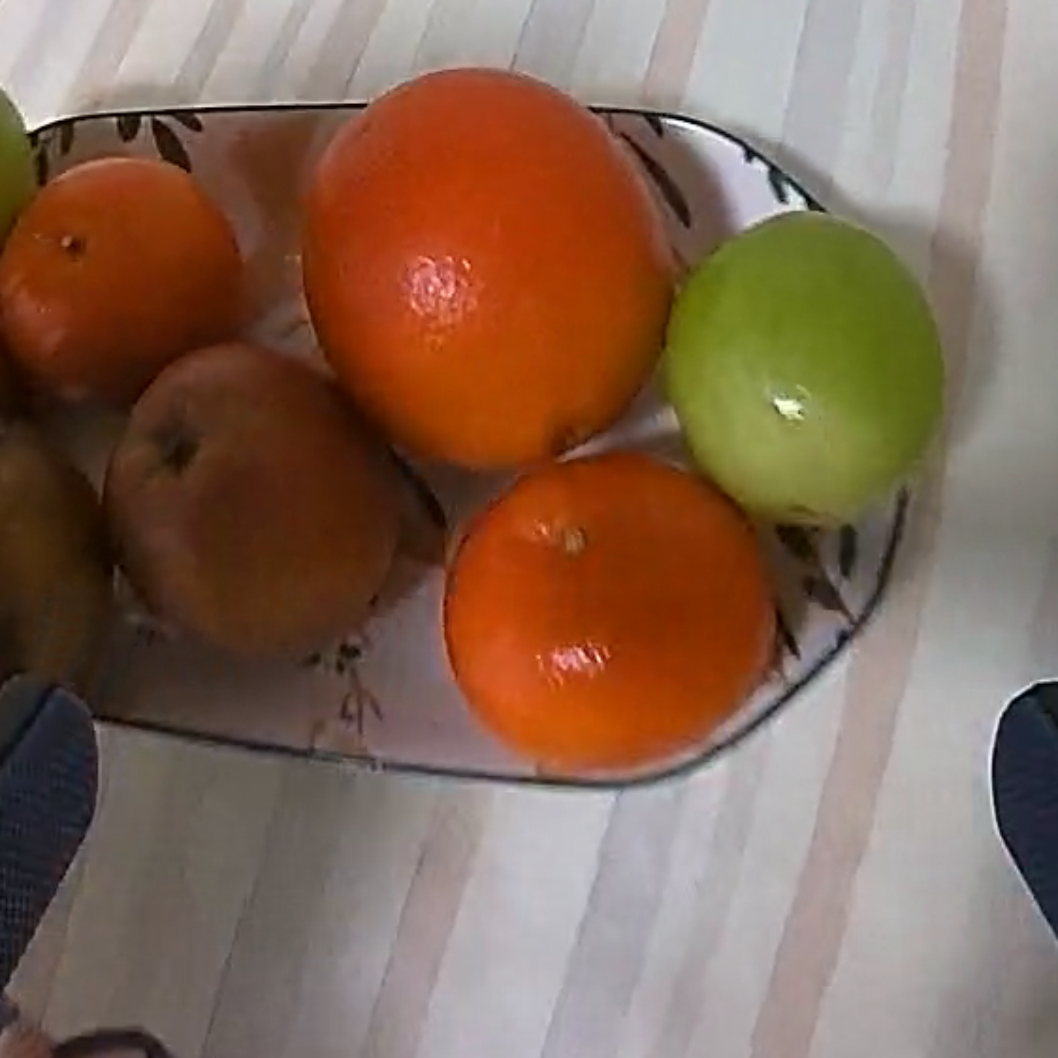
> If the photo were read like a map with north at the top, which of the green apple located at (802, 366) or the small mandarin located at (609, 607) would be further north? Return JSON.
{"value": "the green apple"}
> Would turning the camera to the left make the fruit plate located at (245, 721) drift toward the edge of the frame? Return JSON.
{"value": "no"}
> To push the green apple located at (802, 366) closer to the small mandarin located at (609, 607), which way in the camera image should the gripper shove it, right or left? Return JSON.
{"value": "left"}
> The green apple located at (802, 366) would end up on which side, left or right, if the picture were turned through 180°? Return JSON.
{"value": "left"}
